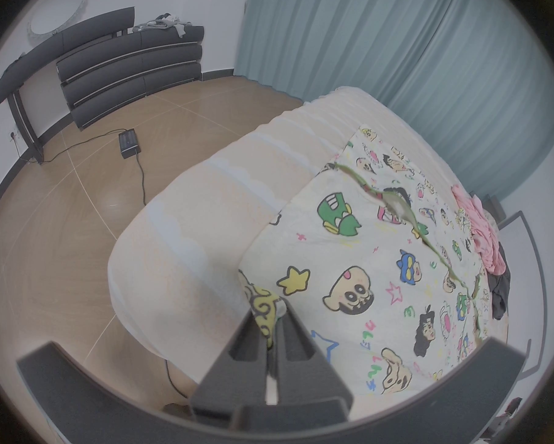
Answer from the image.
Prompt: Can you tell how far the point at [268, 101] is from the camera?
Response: Roughly 47.8 in.

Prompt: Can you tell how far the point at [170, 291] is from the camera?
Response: Roughly 3.2 in.

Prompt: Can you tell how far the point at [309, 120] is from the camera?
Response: Roughly 10.0 in.

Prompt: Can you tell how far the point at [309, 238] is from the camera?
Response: Roughly 4.8 in.

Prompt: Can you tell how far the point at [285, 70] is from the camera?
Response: Roughly 47.6 in.

